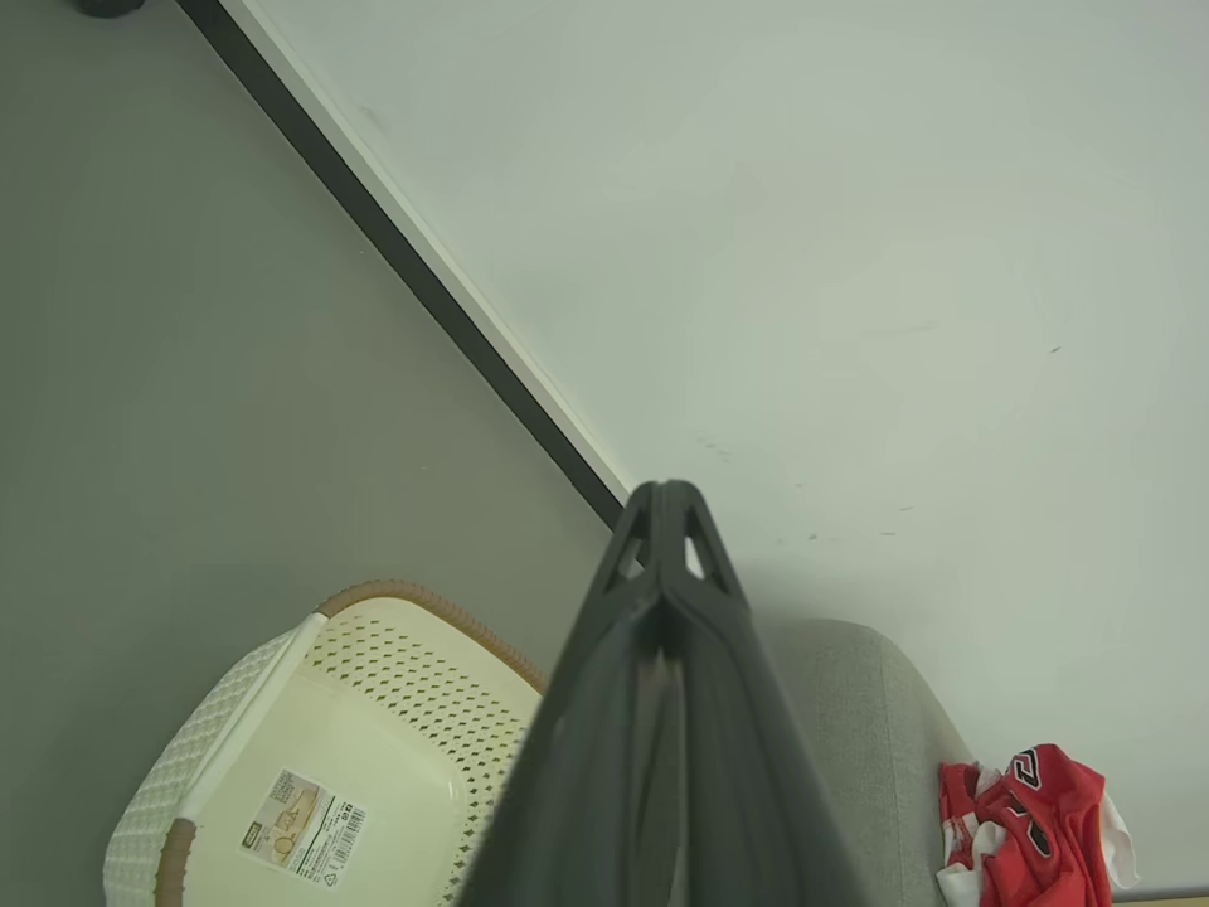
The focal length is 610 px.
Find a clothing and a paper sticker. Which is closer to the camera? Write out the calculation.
Clothing: at (1038, 839), depth ~ 54.1 cm
Paper sticker: at (305, 829), depth ~ 44.5 cm
Compare the depths: 44.5 < 54.1
Closer: paper sticker
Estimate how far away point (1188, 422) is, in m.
0.635
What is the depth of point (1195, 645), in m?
0.823
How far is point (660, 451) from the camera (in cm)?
75.8
